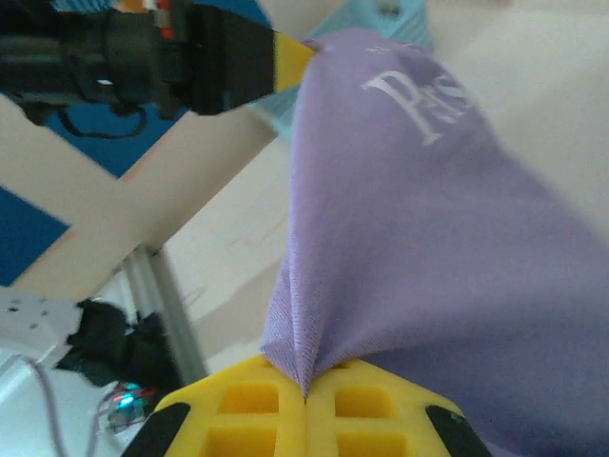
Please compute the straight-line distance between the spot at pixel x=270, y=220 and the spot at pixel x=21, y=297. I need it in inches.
13 inches
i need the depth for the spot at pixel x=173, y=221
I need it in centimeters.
79 centimeters
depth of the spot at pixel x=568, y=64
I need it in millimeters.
457 millimeters
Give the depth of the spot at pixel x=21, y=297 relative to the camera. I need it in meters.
0.42 meters
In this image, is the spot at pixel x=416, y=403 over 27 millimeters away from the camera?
Yes
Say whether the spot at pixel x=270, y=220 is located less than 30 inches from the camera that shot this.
Yes
